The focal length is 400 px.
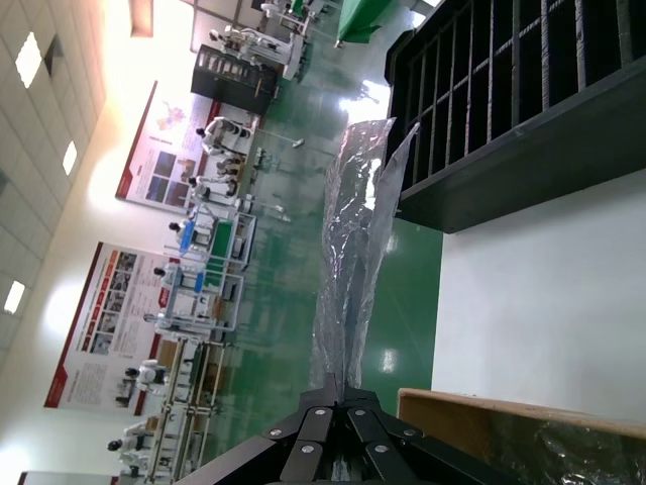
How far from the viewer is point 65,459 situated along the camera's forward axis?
252.15 inches

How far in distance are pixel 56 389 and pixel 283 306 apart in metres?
4.871

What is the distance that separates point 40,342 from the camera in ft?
21.719

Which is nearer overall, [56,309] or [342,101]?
[342,101]

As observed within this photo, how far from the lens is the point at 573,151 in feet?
1.328

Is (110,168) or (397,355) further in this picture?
(110,168)

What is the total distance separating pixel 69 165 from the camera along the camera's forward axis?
7.002 metres

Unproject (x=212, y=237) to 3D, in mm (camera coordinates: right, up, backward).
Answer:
(-1855, 45, -6819)

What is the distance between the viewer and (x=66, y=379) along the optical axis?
21.807 feet

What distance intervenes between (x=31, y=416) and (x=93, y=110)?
17.804 ft

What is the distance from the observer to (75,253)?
7.096 meters

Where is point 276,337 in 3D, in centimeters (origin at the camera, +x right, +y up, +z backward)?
(-49.1, -107.9, -439.6)

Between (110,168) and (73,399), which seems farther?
(110,168)

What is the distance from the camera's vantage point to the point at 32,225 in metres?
6.228

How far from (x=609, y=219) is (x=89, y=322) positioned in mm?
8001

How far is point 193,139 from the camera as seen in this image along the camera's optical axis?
8161 millimetres

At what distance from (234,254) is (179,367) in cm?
207.2

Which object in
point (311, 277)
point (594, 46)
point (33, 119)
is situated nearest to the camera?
point (594, 46)

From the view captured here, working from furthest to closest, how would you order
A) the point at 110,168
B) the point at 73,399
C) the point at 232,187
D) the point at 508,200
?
the point at 110,168 → the point at 73,399 → the point at 232,187 → the point at 508,200

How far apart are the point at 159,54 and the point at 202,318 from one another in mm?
5652

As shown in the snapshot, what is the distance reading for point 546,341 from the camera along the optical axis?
467 mm

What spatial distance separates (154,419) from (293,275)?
12.599 feet

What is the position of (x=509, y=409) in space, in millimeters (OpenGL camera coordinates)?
(149, -133, -309)
